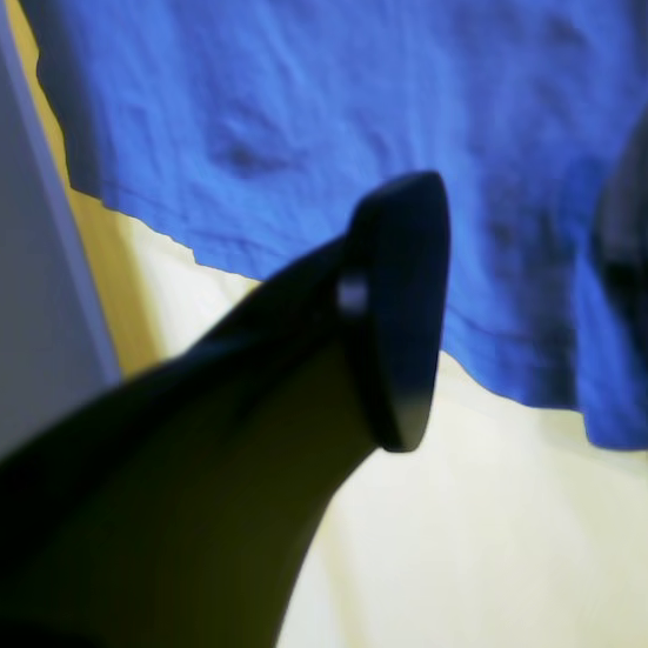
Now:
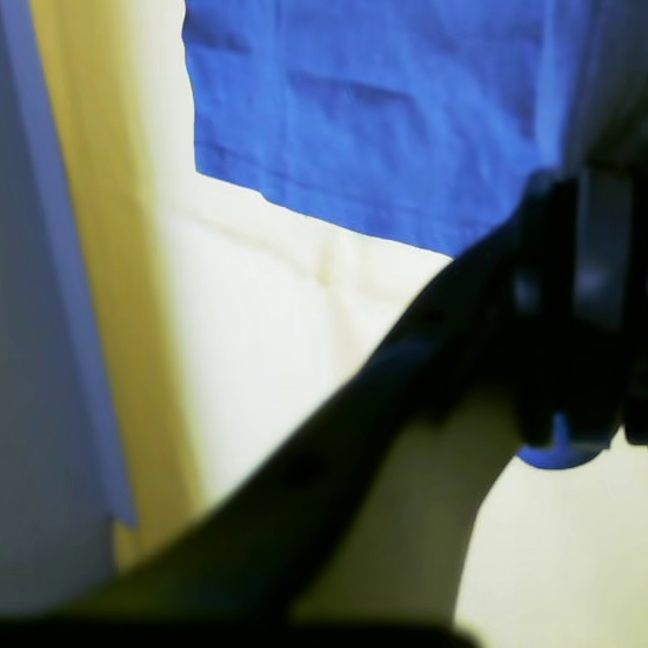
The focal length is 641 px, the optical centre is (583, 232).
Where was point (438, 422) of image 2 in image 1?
on the gripper
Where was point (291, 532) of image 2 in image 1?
on the gripper
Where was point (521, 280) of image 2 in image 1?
on the gripper
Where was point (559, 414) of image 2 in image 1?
on the gripper
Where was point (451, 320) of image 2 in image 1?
on the gripper
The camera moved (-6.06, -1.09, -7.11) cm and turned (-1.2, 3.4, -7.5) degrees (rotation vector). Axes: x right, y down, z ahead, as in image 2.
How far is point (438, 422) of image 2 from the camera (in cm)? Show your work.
Same point in image 1: it moves with the camera, so can't triangulate
Estimated depth ≈ 7.2 cm
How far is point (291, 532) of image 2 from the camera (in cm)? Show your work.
Same point in image 1: it moves with the camera, so can't triangulate
Estimated depth ≈ 5.4 cm
